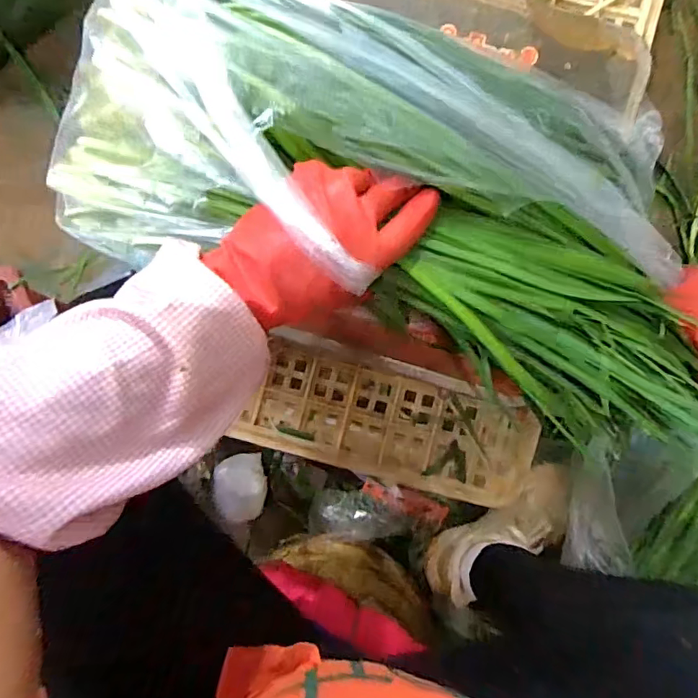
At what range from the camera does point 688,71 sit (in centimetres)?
62.3

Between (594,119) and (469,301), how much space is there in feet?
0.623

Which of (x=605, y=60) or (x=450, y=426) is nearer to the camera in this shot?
(x=605, y=60)

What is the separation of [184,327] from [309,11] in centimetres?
22.9

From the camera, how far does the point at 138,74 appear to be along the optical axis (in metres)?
0.312

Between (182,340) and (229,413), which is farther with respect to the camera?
(229,413)

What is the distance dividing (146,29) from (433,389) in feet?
1.253

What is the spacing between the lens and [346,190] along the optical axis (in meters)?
0.299

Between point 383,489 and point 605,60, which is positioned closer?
point 605,60

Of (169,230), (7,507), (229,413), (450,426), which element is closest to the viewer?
(7,507)

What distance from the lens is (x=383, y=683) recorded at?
0.819 ft

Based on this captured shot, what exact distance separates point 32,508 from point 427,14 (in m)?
0.438

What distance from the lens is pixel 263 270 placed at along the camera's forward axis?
29.6 cm

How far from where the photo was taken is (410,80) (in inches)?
12.81

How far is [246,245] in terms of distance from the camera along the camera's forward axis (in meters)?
0.301

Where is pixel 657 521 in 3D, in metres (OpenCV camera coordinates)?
(0.321, 0.178, 0.525)

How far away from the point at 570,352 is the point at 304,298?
17.4 cm

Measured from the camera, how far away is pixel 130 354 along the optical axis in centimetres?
26.8

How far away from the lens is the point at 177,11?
0.935 ft

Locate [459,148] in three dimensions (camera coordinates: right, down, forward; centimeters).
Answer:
(7.2, -13.1, 32.4)

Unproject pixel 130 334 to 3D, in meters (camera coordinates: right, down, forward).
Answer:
(-0.116, -0.008, 0.271)

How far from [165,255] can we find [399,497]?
47.4 cm

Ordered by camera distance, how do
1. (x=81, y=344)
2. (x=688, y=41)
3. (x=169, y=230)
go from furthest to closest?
(x=688, y=41) → (x=169, y=230) → (x=81, y=344)
